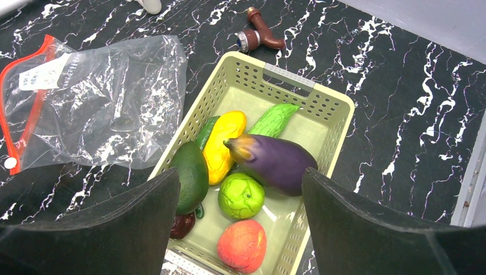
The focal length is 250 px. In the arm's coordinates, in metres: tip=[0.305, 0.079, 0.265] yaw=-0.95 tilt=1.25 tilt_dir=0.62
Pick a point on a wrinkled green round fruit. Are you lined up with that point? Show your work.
Wrinkled green round fruit: pixel (240, 195)
Spot straight below the gripper: (239, 207)
Offset right in the picture ~ 0.002 m
Offset up in the picture ~ 0.015 m
Picture right, in the arm's axes = (cos(yaw), sin(yaw)) = (cos(-0.95), sin(-0.95)) = (0.582, -0.813)
Picture up, in the arm's axes = (-sin(yaw), cos(yaw)) = (0.813, 0.582)
Move = offset right * picture right + offset up * picture up = 0.002 * (0.582, -0.813) + 0.015 * (0.813, 0.582) = (0.013, 0.007) m
Target = tip + move = (0.305, 0.079) + (0.013, 0.007) = (0.318, 0.086) m
Length of the move = sqrt(0.013**2 + 0.007**2) = 0.015 m
Lined up (within 0.02 m)? 0.015 < 0.02, so yes
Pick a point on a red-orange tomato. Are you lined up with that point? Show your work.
Red-orange tomato: pixel (244, 244)
Spot straight below the gripper: (239, 207)
Offset right in the picture ~ 0.007 m
Offset up in the picture ~ -0.045 m
Picture right, in the arm's axes = (cos(yaw), sin(yaw)) = (cos(-0.95), sin(-0.95)) = (0.582, -0.813)
Picture up, in the arm's axes = (-sin(yaw), cos(yaw)) = (0.813, 0.582)
Move = offset right * picture right + offset up * picture up = 0.007 * (0.582, -0.813) + (-0.045) * (0.813, 0.582) = (-0.033, -0.032) m
Target = tip + move = (0.305, 0.079) + (-0.033, -0.032) = (0.272, 0.047) m
Length of the move = sqrt((-0.033)**2 + (-0.032)**2) = 0.046 m
Lined up (within 0.02 m)? 0.046 >= 0.02, so no
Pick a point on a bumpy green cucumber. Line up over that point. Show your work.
Bumpy green cucumber: pixel (274, 118)
Spot straight below the gripper: (239, 207)
Offset right in the picture ~ 0.055 m
Offset up in the picture ~ 0.134 m
Picture right, in the arm's axes = (cos(yaw), sin(yaw)) = (cos(-0.95), sin(-0.95)) = (0.582, -0.813)
Picture up, in the arm's axes = (-sin(yaw), cos(yaw)) = (0.813, 0.582)
Move = offset right * picture right + offset up * picture up = 0.055 * (0.582, -0.813) + 0.134 * (0.813, 0.582) = (0.141, 0.033) m
Target = tip + move = (0.305, 0.079) + (0.141, 0.033) = (0.446, 0.112) m
Length of the move = sqrt(0.141**2 + 0.033**2) = 0.145 m
Lined up before the move (within 0.02 m)? 0.145 >= 0.02, so no
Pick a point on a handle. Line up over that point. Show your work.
Handle: pixel (261, 37)
Spot straight below the gripper: (239, 207)
Offset right in the picture ~ 0.043 m
Offset up in the picture ~ 0.313 m
Picture right, in the arm's axes = (cos(yaw), sin(yaw)) = (cos(-0.95), sin(-0.95)) = (0.582, -0.813)
Picture up, in the arm's axes = (-sin(yaw), cos(yaw)) = (0.813, 0.582)
Move = offset right * picture right + offset up * picture up = 0.043 * (0.582, -0.813) + 0.313 * (0.813, 0.582) = (0.279, 0.147) m
Target = tip + move = (0.305, 0.079) + (0.279, 0.147) = (0.584, 0.226) m
Length of the move = sqrt(0.279**2 + 0.147**2) = 0.315 m
Lined up before the move (within 0.02 m)? 0.315 >= 0.02, so no
